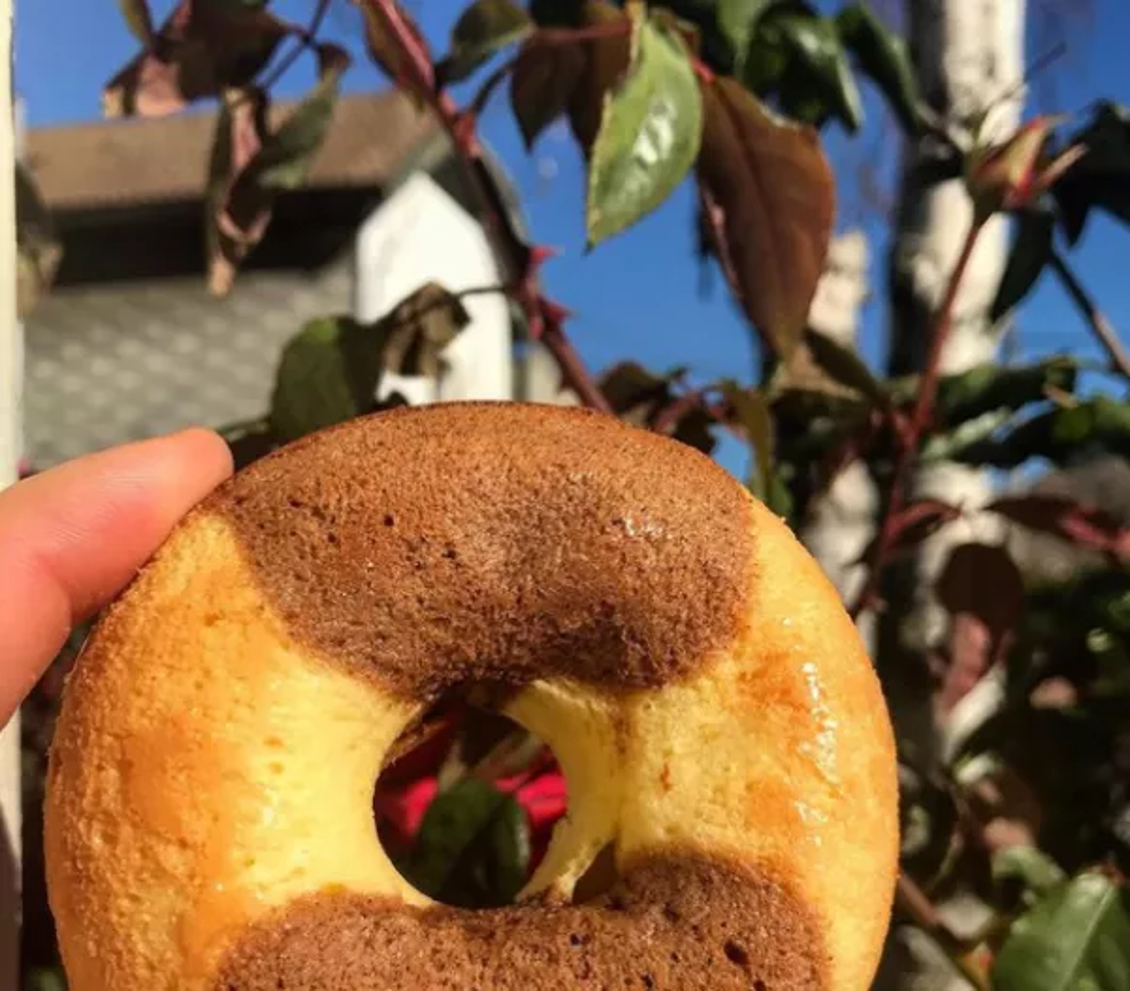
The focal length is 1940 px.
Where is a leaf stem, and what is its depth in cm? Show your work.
Pixel: (916, 422)
Opposite edges: (855, 615), (976, 215)
Span in pixels = sqrt((976 - 855)^2 + (615 - 215)^2) = 418 px
Real span ≈ 12.0 cm
Distance = focal length * real span / span in pixels = 1940 * 12.0 / 418 = 55.7 cm
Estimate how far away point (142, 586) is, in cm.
41.2
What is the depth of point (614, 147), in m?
0.468
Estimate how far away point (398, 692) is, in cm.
41.5
